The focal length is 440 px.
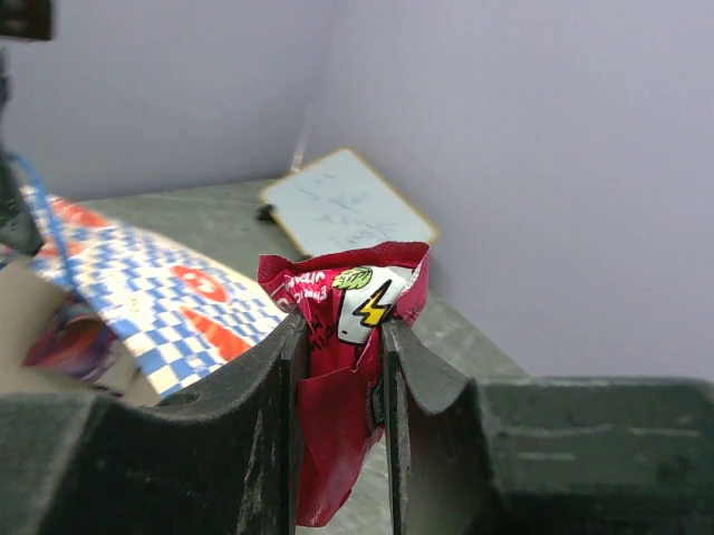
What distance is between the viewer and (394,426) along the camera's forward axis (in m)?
0.092

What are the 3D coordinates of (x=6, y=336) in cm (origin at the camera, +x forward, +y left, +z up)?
(37.7, 31.3, -6.2)

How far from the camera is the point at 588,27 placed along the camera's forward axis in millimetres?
584

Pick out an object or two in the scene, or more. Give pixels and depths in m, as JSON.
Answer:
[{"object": "purple-red packet", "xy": [67, 340], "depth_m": 0.412}]

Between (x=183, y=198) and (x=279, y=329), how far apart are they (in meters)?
0.749

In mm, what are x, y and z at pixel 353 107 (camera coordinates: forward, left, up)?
(891, 25, 319)

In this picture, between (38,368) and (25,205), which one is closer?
(25,205)

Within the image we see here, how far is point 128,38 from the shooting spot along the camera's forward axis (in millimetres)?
631

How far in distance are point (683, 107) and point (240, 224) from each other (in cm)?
68.3

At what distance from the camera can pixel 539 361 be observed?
75.1 cm

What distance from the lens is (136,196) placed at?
0.749 meters

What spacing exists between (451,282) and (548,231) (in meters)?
0.212

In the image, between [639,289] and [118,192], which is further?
[118,192]

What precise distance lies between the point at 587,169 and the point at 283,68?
58.0cm

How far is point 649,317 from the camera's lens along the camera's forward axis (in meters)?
0.620

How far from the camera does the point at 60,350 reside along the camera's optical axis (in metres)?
0.407

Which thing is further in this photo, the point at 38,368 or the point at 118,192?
the point at 118,192

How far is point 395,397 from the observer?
0.091m
